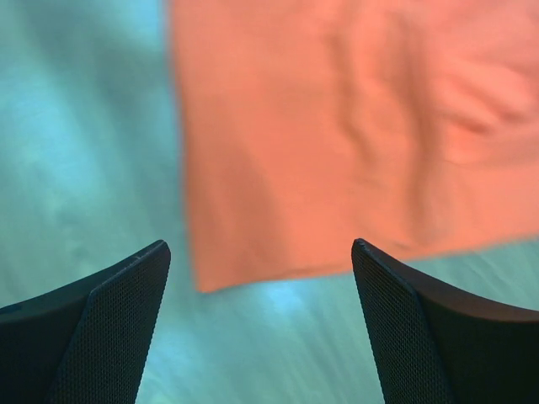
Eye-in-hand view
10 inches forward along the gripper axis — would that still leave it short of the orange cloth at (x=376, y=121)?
no

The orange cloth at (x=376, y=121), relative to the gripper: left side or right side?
right

